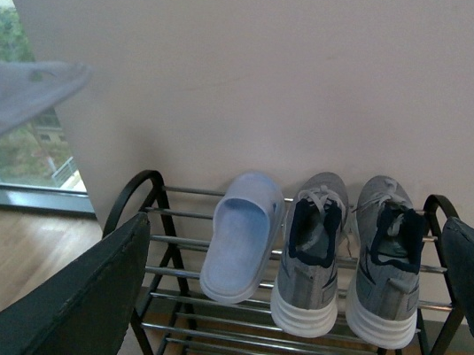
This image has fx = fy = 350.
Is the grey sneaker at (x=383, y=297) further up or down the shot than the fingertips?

down

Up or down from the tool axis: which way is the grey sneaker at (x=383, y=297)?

down

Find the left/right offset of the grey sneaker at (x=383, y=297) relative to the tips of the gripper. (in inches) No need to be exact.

5 in right

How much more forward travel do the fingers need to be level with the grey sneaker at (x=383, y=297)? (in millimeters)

around 177 mm

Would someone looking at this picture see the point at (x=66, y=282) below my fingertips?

yes

